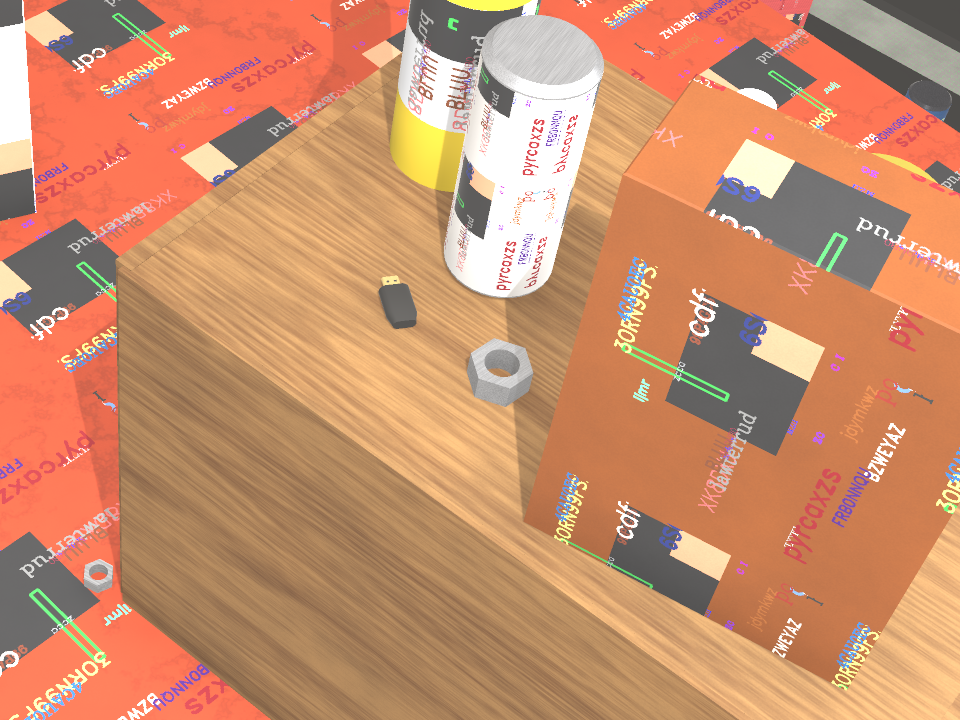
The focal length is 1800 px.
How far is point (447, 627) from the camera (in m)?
0.828
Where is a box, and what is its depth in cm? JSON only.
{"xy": [764, 381], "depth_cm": 64.4}
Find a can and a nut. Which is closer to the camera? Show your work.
Can: pixel (521, 153), depth ≈ 77.5 cm
Nut: pixel (95, 568), depth ≈ 105.2 cm
Depths: 77.5 < 105.2
Closer: can
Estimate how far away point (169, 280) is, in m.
0.829
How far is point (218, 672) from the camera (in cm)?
101.9
